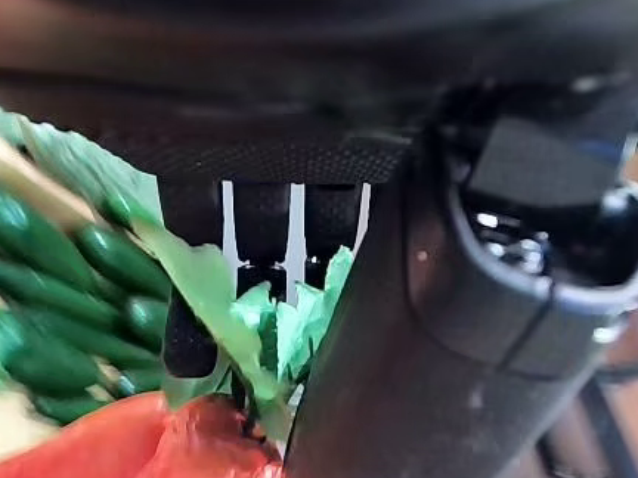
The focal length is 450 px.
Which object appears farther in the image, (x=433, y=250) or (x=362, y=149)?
(x=362, y=149)

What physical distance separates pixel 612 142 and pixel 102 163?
0.467 m

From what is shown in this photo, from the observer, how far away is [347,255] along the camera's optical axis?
0.118 metres

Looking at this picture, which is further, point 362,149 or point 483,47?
point 362,149

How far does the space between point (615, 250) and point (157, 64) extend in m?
0.056

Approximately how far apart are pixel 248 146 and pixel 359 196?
0.046 m

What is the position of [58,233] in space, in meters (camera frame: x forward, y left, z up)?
(0.405, 0.238, 0.004)

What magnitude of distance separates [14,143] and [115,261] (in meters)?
0.128

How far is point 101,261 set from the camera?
428mm

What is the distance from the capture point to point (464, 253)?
0.047 metres

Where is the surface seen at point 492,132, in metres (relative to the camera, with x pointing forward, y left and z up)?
(0.050, -0.018, 0.011)

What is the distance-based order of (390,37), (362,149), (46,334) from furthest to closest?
(46,334) > (362,149) > (390,37)

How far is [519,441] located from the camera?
60mm

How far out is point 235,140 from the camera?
68 millimetres

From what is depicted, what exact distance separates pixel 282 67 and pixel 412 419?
48 mm

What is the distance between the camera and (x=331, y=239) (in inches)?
4.74

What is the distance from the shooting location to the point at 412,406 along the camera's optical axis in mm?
59

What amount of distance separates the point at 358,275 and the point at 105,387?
1.317ft

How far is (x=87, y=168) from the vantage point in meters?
0.424

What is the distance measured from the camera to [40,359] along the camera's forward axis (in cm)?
33.5

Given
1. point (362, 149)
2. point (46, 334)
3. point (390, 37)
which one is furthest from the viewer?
point (46, 334)

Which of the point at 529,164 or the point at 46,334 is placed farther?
the point at 46,334

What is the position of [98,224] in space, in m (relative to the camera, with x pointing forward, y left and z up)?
(0.429, 0.212, 0.012)
